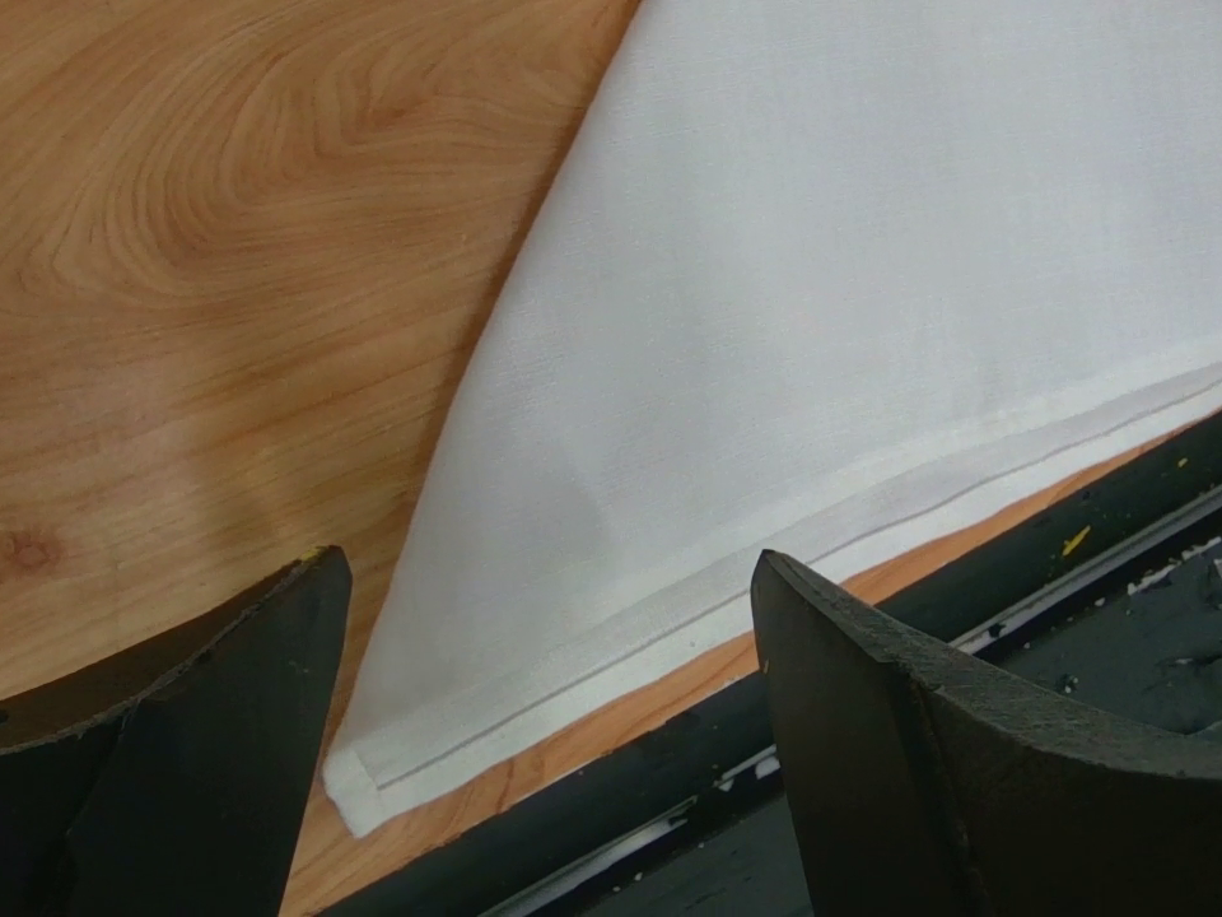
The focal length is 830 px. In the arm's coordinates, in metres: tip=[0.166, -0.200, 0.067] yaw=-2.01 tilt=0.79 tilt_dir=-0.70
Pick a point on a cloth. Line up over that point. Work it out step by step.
Cloth: at (941, 240)
Where the gripper would land: (490, 512)
Offset right in the picture ≈ 0.126 m
Offset up in the picture ≈ 0.073 m
Picture right, in the arm's axes = (cos(yaw), sin(yaw)) = (cos(-2.01), sin(-2.01)) = (-0.425, -0.905)
Picture up, in the arm's axes = (-sin(yaw), cos(yaw)) = (0.905, -0.425)
Move = offset right * picture right + offset up * picture up = 0.126 * (-0.425, -0.905) + 0.073 * (0.905, -0.425) = (0.013, -0.145) m
Goal = tip + move = (0.166, -0.200) + (0.013, -0.145) = (0.179, -0.345) m
Distance to move = sqrt(0.013^2 + (-0.145)^2) = 0.146 m
Already lined up (within 0.02 m)? 0.146 >= 0.02, so no
